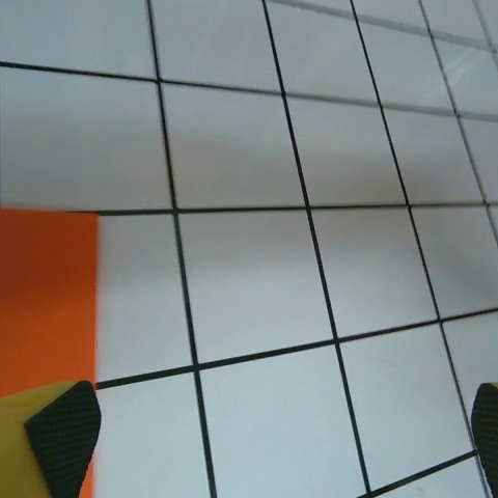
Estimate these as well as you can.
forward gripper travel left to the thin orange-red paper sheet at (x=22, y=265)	0.13 m
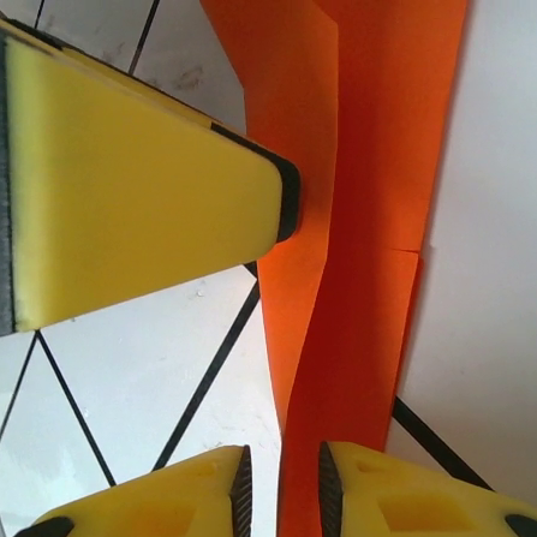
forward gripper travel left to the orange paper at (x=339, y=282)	0.03 m
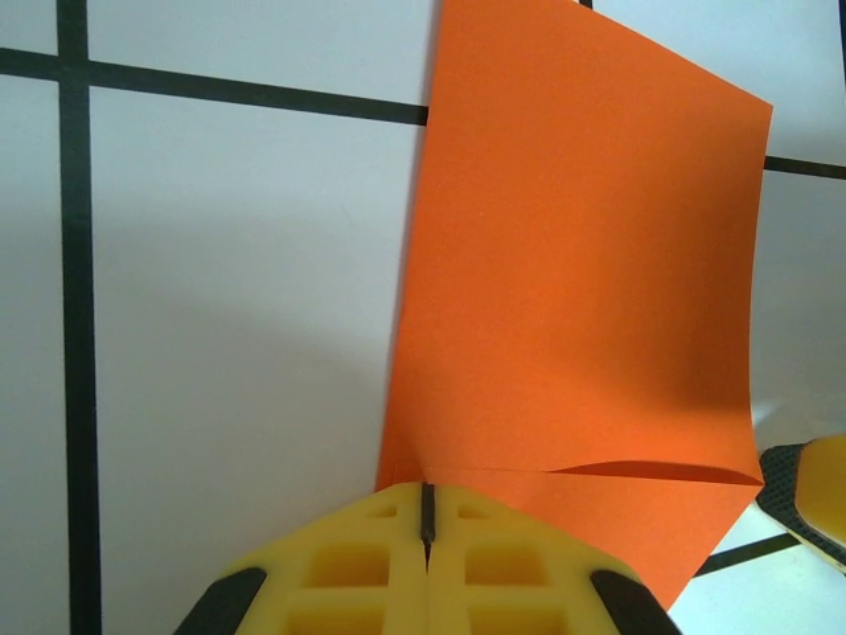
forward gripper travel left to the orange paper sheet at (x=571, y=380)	0.02 m
